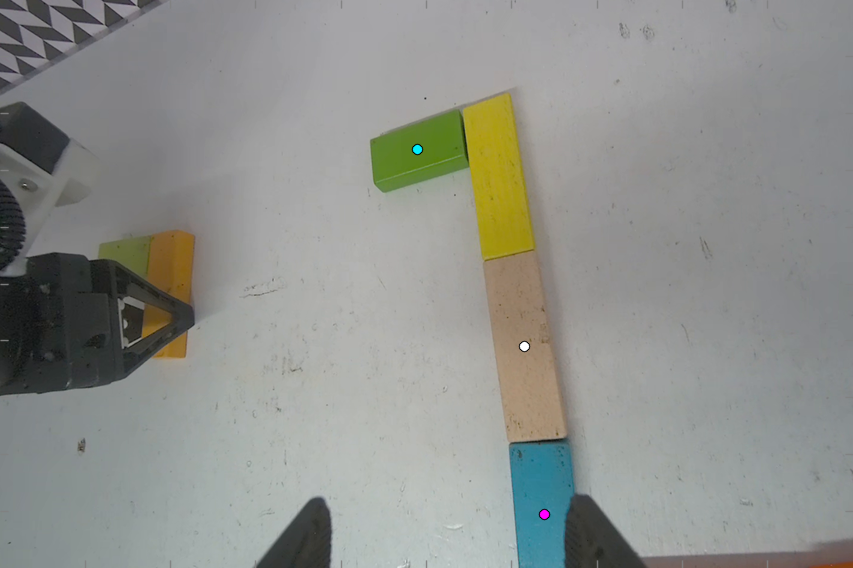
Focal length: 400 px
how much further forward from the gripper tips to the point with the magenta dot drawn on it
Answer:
6.2 cm
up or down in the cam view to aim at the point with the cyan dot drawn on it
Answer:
up
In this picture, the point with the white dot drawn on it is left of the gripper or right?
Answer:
right
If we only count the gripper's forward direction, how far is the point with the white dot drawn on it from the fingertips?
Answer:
10.7 cm
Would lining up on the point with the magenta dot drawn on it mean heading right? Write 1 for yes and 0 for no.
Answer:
1
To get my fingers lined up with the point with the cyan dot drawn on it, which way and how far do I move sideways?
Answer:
left: 0.7 cm
